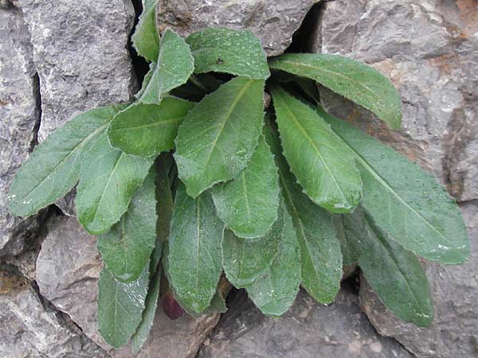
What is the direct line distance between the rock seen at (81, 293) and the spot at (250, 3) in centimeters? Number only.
27.9
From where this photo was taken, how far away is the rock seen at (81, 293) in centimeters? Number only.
56.5
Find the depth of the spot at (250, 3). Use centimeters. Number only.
52.3
